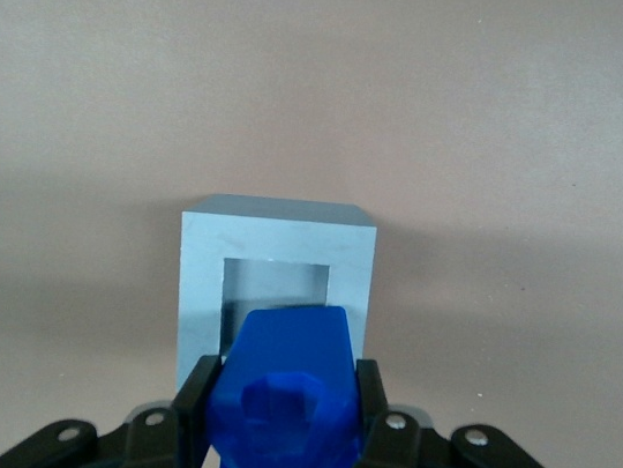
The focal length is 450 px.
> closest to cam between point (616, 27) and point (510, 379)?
point (616, 27)
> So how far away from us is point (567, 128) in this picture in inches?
11.1
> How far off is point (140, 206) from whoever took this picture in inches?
11.0
